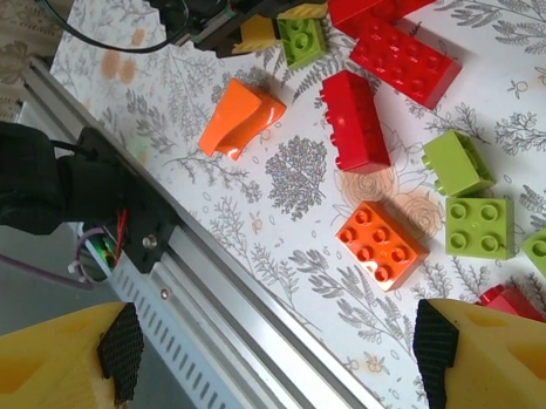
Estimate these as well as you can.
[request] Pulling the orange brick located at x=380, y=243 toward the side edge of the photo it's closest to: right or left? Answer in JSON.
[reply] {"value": "right"}
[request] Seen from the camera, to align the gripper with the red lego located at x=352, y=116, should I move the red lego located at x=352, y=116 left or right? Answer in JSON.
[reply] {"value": "left"}
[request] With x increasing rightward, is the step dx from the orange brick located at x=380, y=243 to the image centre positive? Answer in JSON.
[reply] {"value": "no"}
